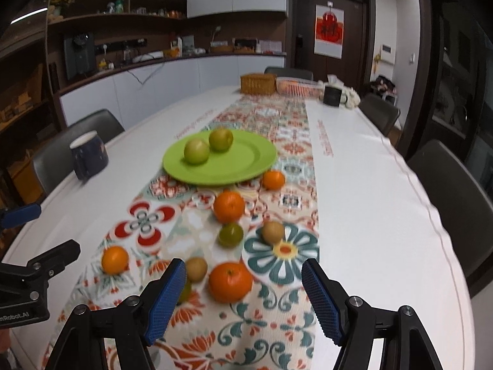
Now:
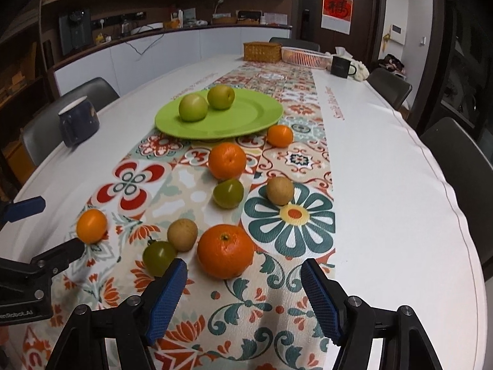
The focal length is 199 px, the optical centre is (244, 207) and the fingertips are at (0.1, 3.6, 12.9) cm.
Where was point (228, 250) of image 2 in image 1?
[232, 281]
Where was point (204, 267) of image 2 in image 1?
[213, 293]
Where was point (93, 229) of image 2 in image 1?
[117, 262]
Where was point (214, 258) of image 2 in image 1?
[222, 287]
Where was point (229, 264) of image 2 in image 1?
[233, 292]
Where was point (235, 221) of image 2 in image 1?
[237, 257]
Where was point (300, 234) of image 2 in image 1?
[289, 267]
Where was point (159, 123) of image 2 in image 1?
[167, 166]
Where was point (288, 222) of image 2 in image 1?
[280, 257]
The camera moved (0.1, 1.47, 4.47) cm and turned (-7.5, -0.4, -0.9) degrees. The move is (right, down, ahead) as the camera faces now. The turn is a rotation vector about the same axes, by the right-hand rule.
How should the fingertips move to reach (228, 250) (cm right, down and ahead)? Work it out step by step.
Same point in image 1: (232, 281)
Lens distortion: small
With the camera's turn undone = (232, 281) rotated by (7.5, 0.4, 0.9) degrees = (233, 252)
Disparity in x = 233 - 228 = 5 px, too small to triangulate
Depth ≈ 13.0 cm
Right of the camera = (x - centre x) · depth / focal length = (228 - 244) · 13.0 / 199 = -1.0 cm
Down from the camera = (y - centre y) · depth / focal length = (250 - 207) · 13.0 / 199 = 2.8 cm
Offset = (right, down, depth) - fingertips = (-1.0, 2.8, 13.0) - (0.1, 3.6, 12.9) = (-1.1, -0.8, 0.1) cm
Between the fingers? yes
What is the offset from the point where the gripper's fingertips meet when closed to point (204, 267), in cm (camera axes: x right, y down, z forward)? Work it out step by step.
Same point in image 1: (213, 293)
Lens distortion: too large to triangulate
Depth ≈ 13.5 cm
Right of the camera ≈ -2.8 cm
Down from the camera ≈ 4.3 cm
Offset = (right, down, depth) - fingertips = (-2.8, 4.3, 13.5) - (0.1, 3.6, 12.9) = (-2.9, 0.7, 0.6) cm
Between the fingers? maybe
